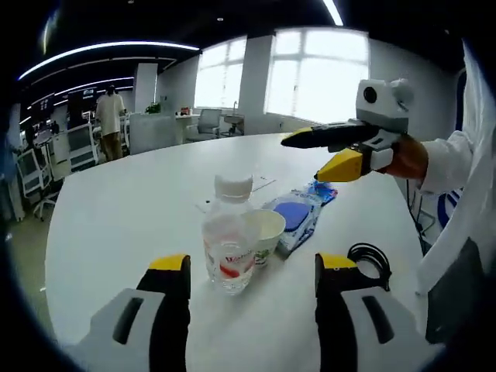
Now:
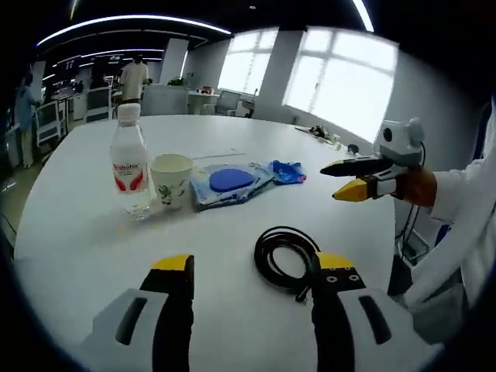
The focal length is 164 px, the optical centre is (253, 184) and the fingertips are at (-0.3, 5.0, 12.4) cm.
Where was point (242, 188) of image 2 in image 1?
[305, 221]
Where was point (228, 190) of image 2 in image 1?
[298, 226]
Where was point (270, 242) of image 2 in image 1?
[354, 260]
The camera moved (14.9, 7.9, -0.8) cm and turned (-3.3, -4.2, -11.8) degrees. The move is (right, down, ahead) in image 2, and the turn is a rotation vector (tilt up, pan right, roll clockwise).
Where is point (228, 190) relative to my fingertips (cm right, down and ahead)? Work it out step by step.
In image 1: (298, 226)
Lens distortion: small
Without the rotation = (298, 226) rotated by (3.3, 4.2, 11.8) degrees = (302, 226)
Shift in x = 302 - 228 = 74 px
Pixels from centre = 302 - 253 = 49 px
Depth = (focal length * move right - pixels from centre * move ahead) / shift = (164 * 14.9 - 49 * (-0.8)) / 74 = (2443.6 - (-39.2)) / 74 = 2482.8 / 74 = 33.6 cm
Right of the camera = (x - centre x) * depth / focal length = (228 - 253) * 33.6 / 164 = -5.1 cm
Down from the camera = (y - centre y) * depth / focal length = (190 - 184) * 33.6 / 164 = 1.2 cm
From the fingertips = (right, down, depth) - fingertips = (-5.1, 1.2, 33.6) - (-0.3, 5.0, 12.4) = (-4.8, -3.8, 21.2) cm
Would the fingertips close on that exact spot? no
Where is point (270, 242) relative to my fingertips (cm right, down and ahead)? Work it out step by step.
In image 1: (354, 260)
Lens distortion: too large to triangulate
Depth by eye ~ 24.4 cm
Right of the camera ~ 2.8 cm
Down from the camera ~ 9.1 cm
From the fingertips = (right, down, depth) - fingertips = (2.8, 9.1, 24.4) - (-0.3, 5.0, 12.4) = (3.1, 4.1, 12.0) cm
Would the fingertips close on that exact spot? no
